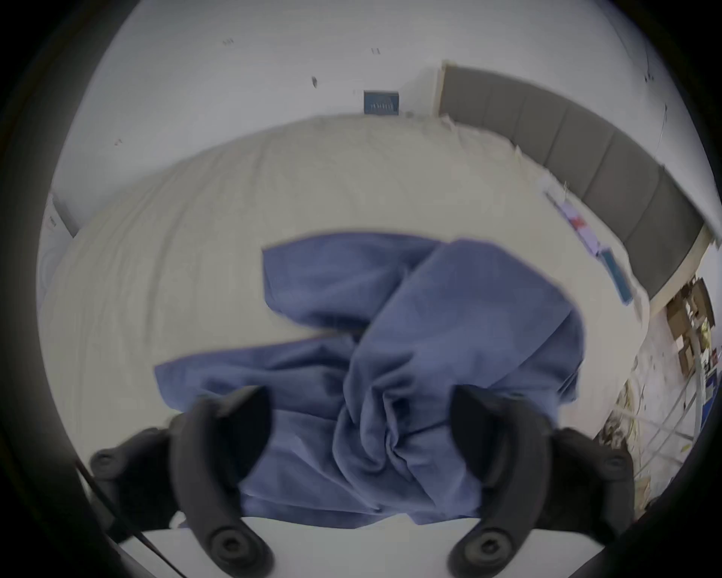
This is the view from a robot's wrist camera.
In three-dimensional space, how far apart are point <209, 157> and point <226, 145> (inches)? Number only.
4.7
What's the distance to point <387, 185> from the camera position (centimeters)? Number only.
32.1
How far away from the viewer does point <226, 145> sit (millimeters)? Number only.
555
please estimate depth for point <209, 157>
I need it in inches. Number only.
19.1
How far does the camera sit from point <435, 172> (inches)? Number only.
14.2
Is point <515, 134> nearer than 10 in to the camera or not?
no
